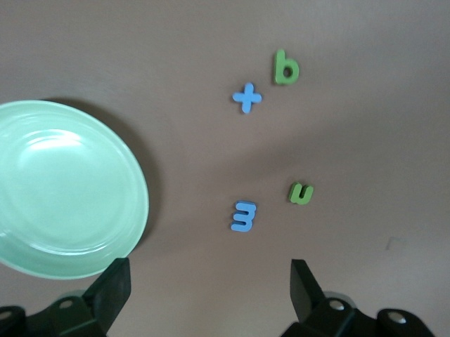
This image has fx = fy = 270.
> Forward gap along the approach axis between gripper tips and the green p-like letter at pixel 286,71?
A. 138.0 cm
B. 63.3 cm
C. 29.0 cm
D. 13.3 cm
D
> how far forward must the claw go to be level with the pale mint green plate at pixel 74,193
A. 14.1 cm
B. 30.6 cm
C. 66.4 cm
A
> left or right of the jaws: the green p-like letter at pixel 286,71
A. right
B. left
A
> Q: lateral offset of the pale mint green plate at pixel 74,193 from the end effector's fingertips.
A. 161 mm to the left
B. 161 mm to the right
A
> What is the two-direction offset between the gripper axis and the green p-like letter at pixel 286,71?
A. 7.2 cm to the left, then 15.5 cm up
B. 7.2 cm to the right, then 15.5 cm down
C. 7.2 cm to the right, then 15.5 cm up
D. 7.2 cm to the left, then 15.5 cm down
C
